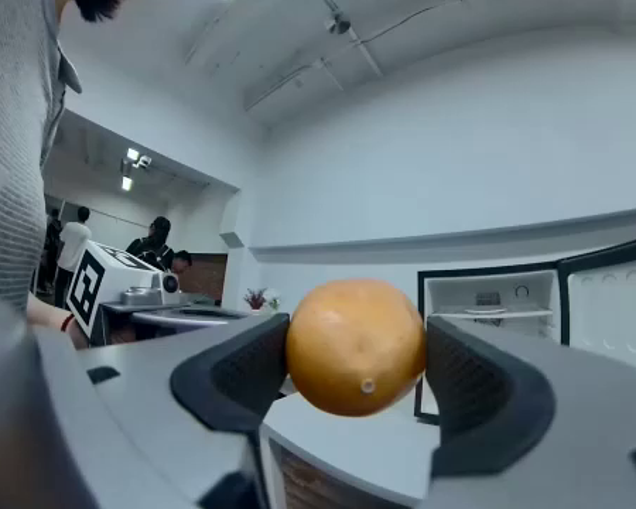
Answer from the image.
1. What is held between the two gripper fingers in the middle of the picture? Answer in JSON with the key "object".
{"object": "orange"}
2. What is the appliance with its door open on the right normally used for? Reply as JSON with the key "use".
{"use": "keeping food and drinks cold"}
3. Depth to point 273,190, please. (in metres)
approximately 2.35 m
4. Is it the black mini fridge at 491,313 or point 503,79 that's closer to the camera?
the black mini fridge at 491,313
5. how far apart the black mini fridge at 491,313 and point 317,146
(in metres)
approximately 2.06 m
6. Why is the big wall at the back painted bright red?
It isn't red; it's white.
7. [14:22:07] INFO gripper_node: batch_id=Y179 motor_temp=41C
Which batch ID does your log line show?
The log line shows batch ID Y179.
